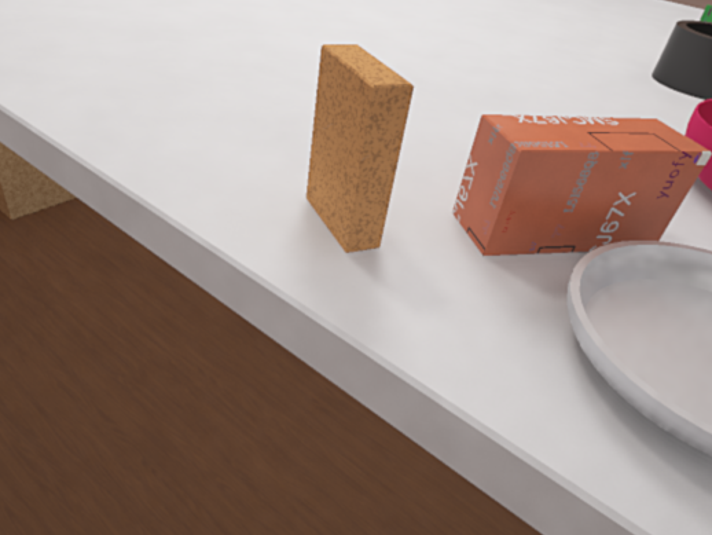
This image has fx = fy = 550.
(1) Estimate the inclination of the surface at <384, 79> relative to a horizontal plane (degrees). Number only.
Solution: 1
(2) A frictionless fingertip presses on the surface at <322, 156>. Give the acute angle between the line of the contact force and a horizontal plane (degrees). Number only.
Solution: 0
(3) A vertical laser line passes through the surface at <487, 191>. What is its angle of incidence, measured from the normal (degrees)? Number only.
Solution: 90
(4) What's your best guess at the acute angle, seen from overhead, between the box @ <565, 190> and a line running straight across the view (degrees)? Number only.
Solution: 15
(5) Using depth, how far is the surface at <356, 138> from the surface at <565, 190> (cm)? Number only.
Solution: 10.1
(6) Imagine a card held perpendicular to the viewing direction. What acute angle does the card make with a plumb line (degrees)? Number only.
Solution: 36
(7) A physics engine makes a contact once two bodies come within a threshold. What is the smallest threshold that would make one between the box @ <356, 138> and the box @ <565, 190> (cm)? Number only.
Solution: 4.9
